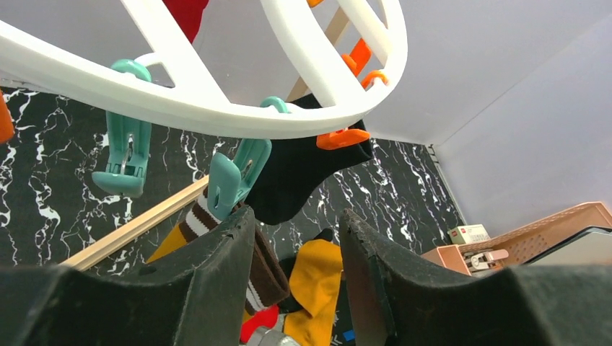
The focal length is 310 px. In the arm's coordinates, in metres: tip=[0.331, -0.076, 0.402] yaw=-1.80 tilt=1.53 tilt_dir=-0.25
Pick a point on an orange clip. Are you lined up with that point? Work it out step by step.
Orange clip: pixel (342, 138)
Going straight down, the gripper lands at: (173, 341)
Error right in the picture ≈ 0.038 m
Error up in the picture ≈ 0.071 m
Picture right, in the arm's axes = (cos(yaw), sin(yaw)) = (cos(-1.80), sin(-1.80)) = (-0.227, -0.974)
Picture up, in the arm's axes = (-sin(yaw), cos(yaw)) = (0.974, -0.227)
Move = error right × picture right + error up × picture up = 0.038 × (-0.227, -0.974) + 0.071 × (0.974, -0.227) = (0.061, -0.053) m
Goal = tip + move = (0.331, -0.076) + (0.061, -0.053) = (0.392, -0.129) m
Distance to move = √(0.061² + (-0.053)²) = 0.081 m
Lined up (within 0.02 m)? 0.081 ≥ 0.02, so no
